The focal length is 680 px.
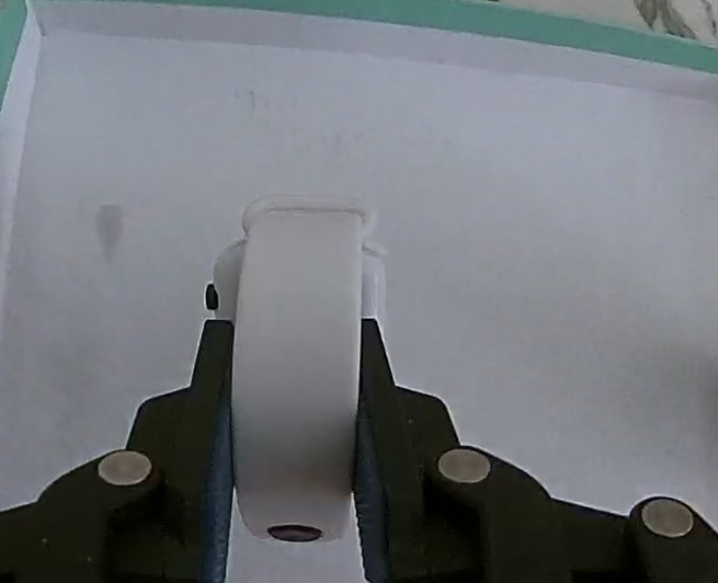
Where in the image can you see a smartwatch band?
[294, 358]

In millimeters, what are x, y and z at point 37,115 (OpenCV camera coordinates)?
(-90, -47, 168)

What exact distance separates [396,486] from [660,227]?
0.168 metres

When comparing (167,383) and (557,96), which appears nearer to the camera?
(167,383)

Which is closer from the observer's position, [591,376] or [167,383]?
[167,383]

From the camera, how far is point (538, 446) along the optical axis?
186 millimetres

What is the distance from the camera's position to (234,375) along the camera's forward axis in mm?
102

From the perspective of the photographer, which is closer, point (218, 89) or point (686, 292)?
point (218, 89)

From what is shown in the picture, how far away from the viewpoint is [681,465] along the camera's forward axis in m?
0.197

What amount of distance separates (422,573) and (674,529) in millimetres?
31

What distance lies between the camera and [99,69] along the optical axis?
17.5 centimetres

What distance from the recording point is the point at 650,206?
0.702 ft

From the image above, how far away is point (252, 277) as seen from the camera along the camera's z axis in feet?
0.341

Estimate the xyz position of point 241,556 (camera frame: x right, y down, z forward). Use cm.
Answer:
(-2.8, 6.8, 16.0)

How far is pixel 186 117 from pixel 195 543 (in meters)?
0.134

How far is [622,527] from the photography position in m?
0.078

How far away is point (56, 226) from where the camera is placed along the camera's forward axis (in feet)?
0.540

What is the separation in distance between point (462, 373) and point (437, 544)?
4.28 inches
